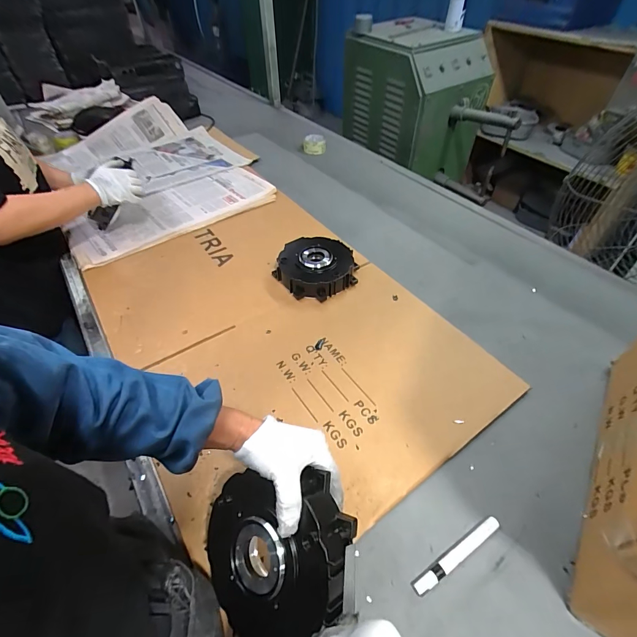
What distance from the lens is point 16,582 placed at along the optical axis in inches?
6.01

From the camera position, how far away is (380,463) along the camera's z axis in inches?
20.35

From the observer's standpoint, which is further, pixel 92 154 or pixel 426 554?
pixel 92 154

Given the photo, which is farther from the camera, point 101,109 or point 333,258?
point 101,109

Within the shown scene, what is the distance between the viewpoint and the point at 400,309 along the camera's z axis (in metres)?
0.732

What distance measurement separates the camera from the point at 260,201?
985mm

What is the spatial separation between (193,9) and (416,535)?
2846 millimetres

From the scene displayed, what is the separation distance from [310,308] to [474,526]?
463 millimetres

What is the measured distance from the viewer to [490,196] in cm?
223.4

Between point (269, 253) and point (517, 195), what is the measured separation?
193.9 cm

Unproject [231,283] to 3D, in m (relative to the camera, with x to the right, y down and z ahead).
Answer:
(-0.198, -0.079, 0.787)

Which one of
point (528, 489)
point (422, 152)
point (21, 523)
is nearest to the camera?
point (21, 523)

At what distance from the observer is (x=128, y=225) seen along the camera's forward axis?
0.910 meters

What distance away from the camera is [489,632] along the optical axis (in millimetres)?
404

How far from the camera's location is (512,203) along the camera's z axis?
2143 mm

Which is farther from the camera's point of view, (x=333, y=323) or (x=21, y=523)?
(x=333, y=323)

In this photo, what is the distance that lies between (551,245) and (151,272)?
1.047 meters

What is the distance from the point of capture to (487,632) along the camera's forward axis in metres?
0.404

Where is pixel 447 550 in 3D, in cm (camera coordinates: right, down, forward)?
(16.8, 30.2, 45.0)

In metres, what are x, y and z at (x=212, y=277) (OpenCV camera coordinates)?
(-0.247, -0.095, 0.802)

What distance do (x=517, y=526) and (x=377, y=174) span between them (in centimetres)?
103.1

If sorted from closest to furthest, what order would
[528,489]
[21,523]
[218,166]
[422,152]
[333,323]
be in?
[21,523] < [528,489] < [333,323] < [218,166] < [422,152]

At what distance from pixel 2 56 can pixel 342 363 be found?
1.824m
